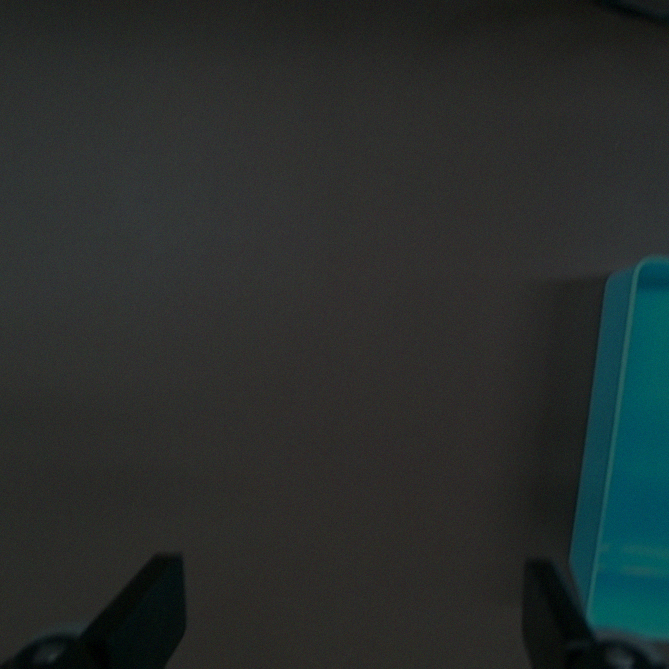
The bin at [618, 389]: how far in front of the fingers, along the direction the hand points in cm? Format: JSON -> {"result_cm": 30.5}
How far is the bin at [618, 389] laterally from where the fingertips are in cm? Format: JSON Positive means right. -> {"right_cm": 19.3}
